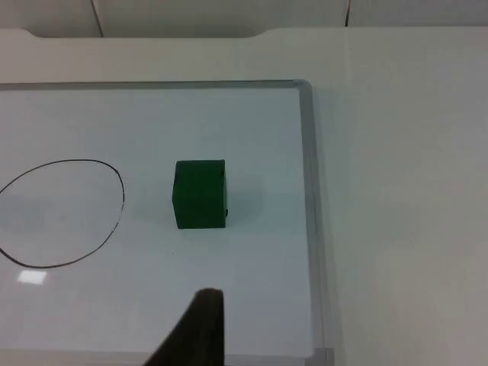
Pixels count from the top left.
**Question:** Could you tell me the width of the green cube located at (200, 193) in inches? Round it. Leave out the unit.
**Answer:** 2

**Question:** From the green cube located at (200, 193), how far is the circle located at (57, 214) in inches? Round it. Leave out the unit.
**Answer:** 7

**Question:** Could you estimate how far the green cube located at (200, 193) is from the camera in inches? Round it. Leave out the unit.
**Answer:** 17

